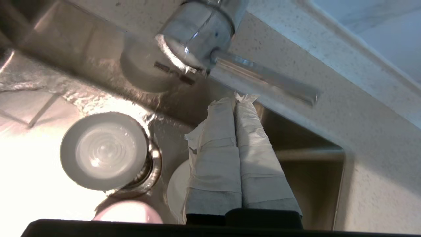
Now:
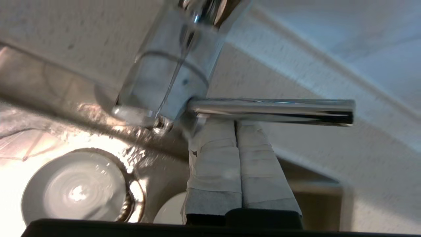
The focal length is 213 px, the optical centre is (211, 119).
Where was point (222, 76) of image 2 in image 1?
[242, 41]
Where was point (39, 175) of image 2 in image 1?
[71, 131]
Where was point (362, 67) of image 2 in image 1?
[370, 38]
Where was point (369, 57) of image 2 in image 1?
[377, 27]
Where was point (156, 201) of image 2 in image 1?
[172, 163]
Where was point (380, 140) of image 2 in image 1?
[383, 113]
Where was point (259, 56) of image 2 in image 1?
[276, 26]
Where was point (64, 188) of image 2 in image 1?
[92, 146]
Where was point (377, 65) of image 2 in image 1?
[384, 36]
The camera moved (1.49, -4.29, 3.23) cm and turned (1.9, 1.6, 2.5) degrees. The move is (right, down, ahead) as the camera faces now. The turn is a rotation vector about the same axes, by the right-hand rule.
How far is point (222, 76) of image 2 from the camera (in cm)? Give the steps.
Same point in image 1: (242, 41)
Lens distortion: small
Corrected for the turn = (242, 41) rotated by (-1.9, -1.6, -2.5) degrees = (232, 48)
Shift in y = 48 - 76 = -28 px
Pixels from centre = 48 - 119 = -71 px
Depth = (focal length · move down - pixels from centre · move ahead) / shift = (213 · (-4.29) - (-71) · 3.23) / (-28) = (-913.77 - (-229.33)) / (-28) = -684.44 / (-28) = 24.4 cm
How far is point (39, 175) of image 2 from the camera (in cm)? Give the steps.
Same point in image 1: (71, 131)
Lens distortion: small
Corrected for the turn = (71, 131) rotated by (-1.9, -1.6, -2.5) degrees = (63, 145)
Shift in y = 145 - 175 = -30 px
Pixels from centre = 145 - 119 = 26 px
Depth = (focal length · move down - pixels from centre · move ahead) / shift = (213 · (-4.29) - 26 · 3.23) / (-30) = (-913.77 - 83.98) / (-30) = -997.75 / (-30) = 33.3 cm
